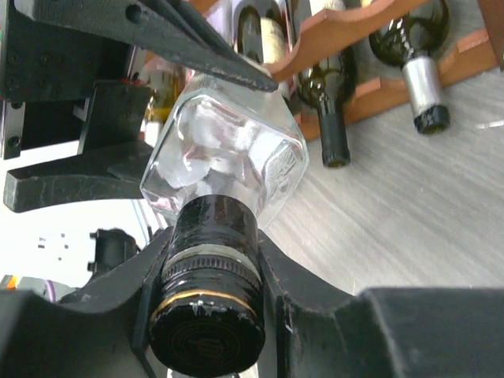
**Question:** After giving the photo a quarter turn to the right, is the gripper below or above the bottle near 409,39?
**Answer:** above

**Question:** Ignoring the half of the frame that the scalloped rail near 381,94 is in, which half remains to look at, left or right?
**Answer:** left

